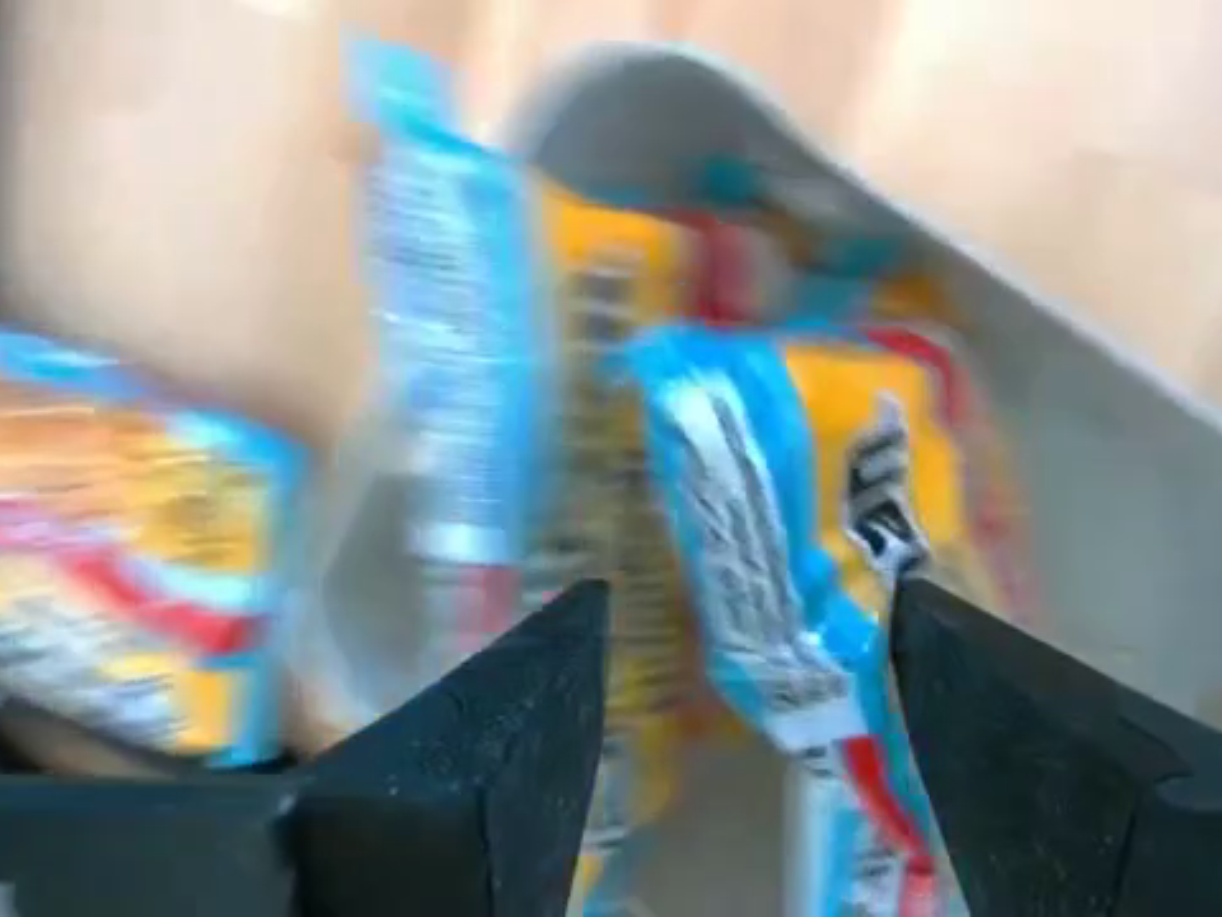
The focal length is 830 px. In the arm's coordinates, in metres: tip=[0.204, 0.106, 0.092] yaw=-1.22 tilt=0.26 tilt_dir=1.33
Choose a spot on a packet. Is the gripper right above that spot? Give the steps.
Packet: pixel (90, 500)
Going straight down, the gripper lands at: (748, 610)
Gap right in the image: about -0.197 m
Gap up in the image: about -0.013 m, after correcting for the viewing angle (in raw pixels, the point is above the landing spot)
Image right, in the arm's axes = (cos(yaw), sin(yaw)) = (cos(-1.22), sin(-1.22)) = (0.344, -0.939)
Image up, in the arm's axes = (-sin(yaw), cos(yaw)) = (0.939, 0.344)
Move = gap right * image right + gap up * image up = -0.197 * (0.344, -0.939) + (-0.013) * (0.939, 0.344) = (-0.080, 0.181) m
Goal = tip + move = (0.204, 0.106) + (-0.080, 0.181) = (0.124, 0.287) m
Length of the move = sqrt((-0.080)^2 + 0.181^2) = 0.198 m
Lined up (within 0.02 m)? 0.198 >= 0.02, so no
